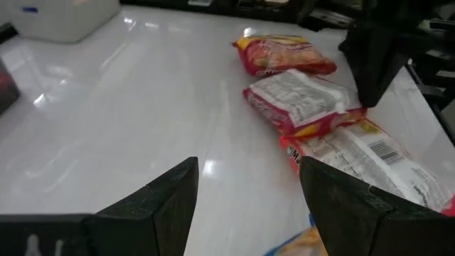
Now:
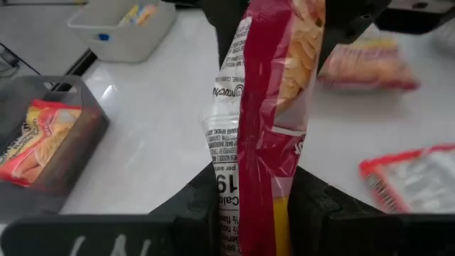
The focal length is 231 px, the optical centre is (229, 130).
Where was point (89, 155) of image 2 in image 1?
out of view
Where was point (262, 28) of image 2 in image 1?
moved
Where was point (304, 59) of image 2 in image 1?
moved
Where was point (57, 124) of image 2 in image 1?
out of view
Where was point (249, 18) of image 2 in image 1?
moved
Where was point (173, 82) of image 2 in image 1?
[105, 64]
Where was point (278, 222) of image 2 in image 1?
moved
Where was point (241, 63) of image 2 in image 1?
moved
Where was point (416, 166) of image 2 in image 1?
[324, 137]
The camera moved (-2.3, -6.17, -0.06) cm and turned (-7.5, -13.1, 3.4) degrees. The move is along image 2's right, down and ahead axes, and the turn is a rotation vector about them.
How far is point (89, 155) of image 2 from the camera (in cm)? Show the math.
Match in image 1: out of view, so can't triangulate
Estimated depth: about 31.5 cm
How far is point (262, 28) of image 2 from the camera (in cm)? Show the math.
Match in image 1: it moved, so can't triangulate
Estimated depth: about 7.0 cm
